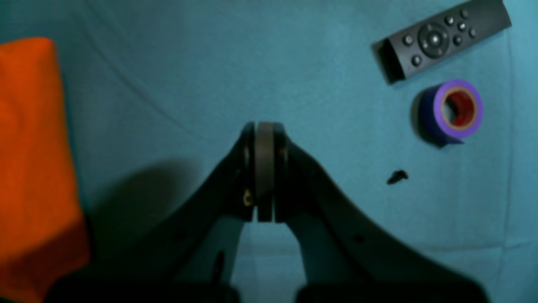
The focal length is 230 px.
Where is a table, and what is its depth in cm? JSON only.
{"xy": [168, 84], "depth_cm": 16.5}
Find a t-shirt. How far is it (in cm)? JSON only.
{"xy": [34, 147], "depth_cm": 14.0}
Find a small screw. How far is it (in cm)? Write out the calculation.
Pixel: (397, 176)
Endpoints: (387, 180), (406, 173)
Span in the image = √((406 − 387)² + (180 − 173)²) = 20 px
True span ≈ 1.8 cm
Distance from the camera = focal length × true span ÷ span in the image = 230 × 1.8 ÷ 20 = 20.7 cm
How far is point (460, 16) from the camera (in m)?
0.20
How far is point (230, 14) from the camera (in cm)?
17.5
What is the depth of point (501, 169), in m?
0.23
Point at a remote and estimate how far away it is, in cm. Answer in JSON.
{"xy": [441, 40], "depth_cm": 19.5}
